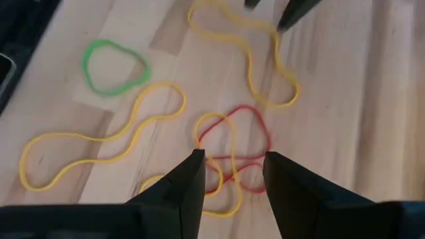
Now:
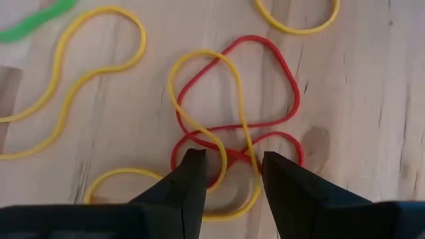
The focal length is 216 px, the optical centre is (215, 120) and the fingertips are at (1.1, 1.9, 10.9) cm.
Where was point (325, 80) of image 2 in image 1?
[288, 136]
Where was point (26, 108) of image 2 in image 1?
[113, 134]
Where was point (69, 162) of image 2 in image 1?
[133, 168]
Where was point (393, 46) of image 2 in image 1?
[328, 120]
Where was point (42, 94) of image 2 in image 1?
[123, 127]
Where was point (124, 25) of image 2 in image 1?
[173, 93]
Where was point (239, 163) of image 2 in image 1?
[230, 181]
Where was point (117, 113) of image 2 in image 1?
[163, 144]
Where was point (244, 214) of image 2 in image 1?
[231, 216]
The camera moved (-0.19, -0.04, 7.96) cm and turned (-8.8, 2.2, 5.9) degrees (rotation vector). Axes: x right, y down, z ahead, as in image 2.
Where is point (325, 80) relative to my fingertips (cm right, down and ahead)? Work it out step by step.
In image 1: (288, 136)
Lens distortion: small
Corrected for the turn = (288, 136) rotated by (8.8, -2.2, -5.9) degrees = (279, 96)
Shift in x = 279 - 325 = -46 px
Pixels from centre = 279 - 215 = 64 px
Depth = (focal length * move right - pixels from centre * move ahead) / shift = (216 * (-0.19) - 64 * 7.96) / (-46) = (-41.04 - 509.44) / (-46) = -550.48 / (-46) = 12.0 cm
Right of the camera = (x - centre x) * depth / focal length = (325 - 215) * 12.0 / 216 = 6.1 cm
Down from the camera = (y - centre y) * depth / focal length = (80 - 120) * 12.0 / 216 = -2.2 cm
Offset = (right, down, depth) - fingertips = (6.1, -2.2, 12.0) - (1.1, 1.9, 10.9) = (5.0, -4.1, 1.1) cm
Between the fingers? no
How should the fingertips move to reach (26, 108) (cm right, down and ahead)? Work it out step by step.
In image 1: (113, 134)
Lens distortion: small
Corrected for the turn = (113, 134) rotated by (8.8, -2.2, -5.9) degrees = (103, 112)
Shift in x = 103 - 26 = 77 px
Pixels from centre = 103 - 215 = -112 px
Depth = (focal length * move right - pixels from centre * move ahead) / shift = (216 * (-0.19) - (-112) * 7.96) / 77 = (-41.04 - (-891.52)) / 77 = 850.48 / 77 = 11.0 cm
Right of the camera: about -9.8 cm
Down from the camera: about -0.6 cm
Offset = (right, down, depth) - fingertips = (-9.8, -0.6, 11.0) - (1.1, 1.9, 10.9) = (-10.9, -2.5, 0.1) cm
Between the fingers? no
